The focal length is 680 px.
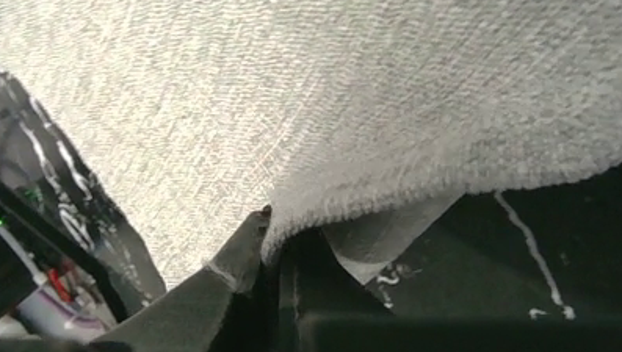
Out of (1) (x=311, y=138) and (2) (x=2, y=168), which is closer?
(1) (x=311, y=138)

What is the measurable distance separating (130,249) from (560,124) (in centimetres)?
26.0

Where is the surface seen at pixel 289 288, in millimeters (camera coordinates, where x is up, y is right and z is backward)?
(-17, -3, -106)

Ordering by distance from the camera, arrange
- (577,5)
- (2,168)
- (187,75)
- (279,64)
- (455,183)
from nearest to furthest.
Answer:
(577,5)
(455,183)
(279,64)
(187,75)
(2,168)

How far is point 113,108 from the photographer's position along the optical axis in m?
0.191

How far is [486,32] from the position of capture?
0.099 m

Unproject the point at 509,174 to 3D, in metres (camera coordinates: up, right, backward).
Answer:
(0.000, 0.031, -0.106)

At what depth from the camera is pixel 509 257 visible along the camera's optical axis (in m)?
0.137

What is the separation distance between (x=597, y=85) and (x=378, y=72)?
0.038 meters

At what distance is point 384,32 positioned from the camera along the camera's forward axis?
112 millimetres

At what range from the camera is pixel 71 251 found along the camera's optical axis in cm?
41.4

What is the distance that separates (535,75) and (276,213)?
64 millimetres

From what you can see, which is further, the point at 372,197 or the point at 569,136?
the point at 372,197

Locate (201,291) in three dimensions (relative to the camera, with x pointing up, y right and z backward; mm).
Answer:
(-16, -16, -98)

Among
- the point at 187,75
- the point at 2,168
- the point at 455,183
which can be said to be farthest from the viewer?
the point at 2,168

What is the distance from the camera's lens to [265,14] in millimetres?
131

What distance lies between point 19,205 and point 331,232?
1.209 feet

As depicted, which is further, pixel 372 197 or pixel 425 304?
pixel 425 304

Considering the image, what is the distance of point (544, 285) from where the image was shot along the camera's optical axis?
13.6cm

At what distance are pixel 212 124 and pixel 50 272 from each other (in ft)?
1.126

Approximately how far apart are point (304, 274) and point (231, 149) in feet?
0.214

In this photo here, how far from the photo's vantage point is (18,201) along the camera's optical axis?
17.37 inches

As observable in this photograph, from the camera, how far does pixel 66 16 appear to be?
184mm
